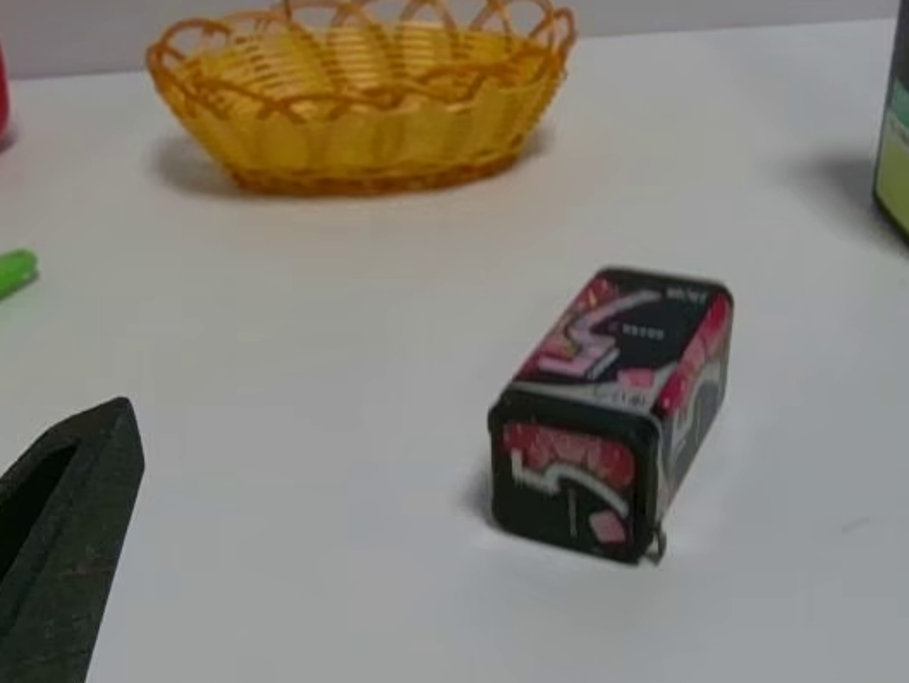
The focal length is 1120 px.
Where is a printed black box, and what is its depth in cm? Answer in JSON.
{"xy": [616, 412], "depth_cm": 25.9}
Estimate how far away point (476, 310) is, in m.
0.397
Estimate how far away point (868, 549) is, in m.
0.285
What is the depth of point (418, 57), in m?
0.509
